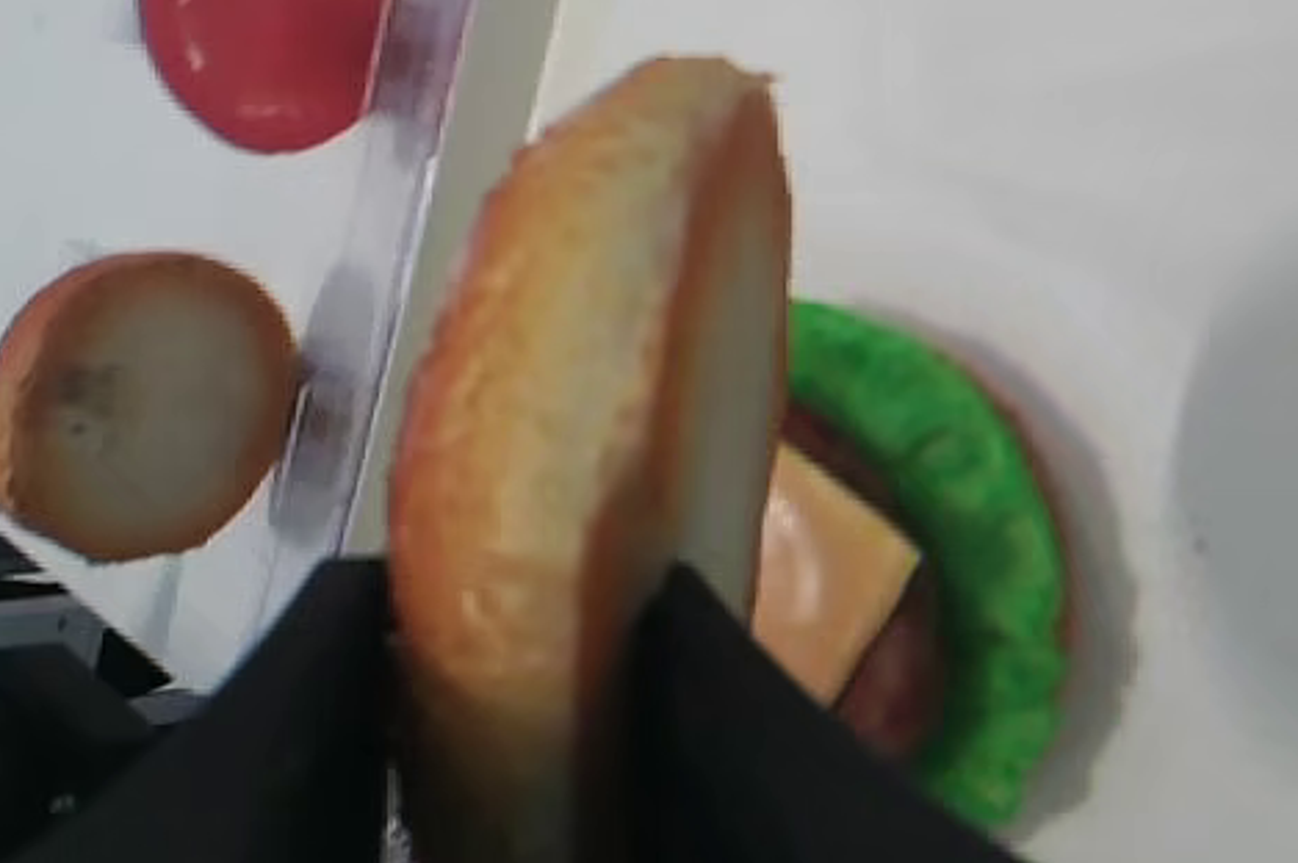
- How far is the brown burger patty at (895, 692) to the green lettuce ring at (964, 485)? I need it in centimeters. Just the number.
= 4.2
